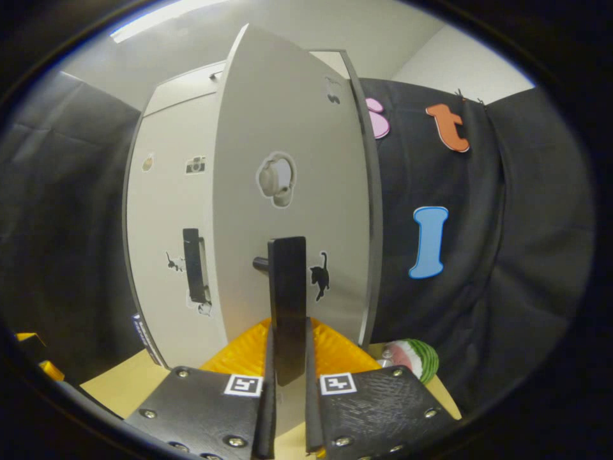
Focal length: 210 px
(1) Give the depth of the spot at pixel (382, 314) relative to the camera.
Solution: about 73.7 centimeters
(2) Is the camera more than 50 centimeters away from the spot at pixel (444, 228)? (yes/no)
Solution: yes
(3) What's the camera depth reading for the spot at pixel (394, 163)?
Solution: about 65.6 centimeters
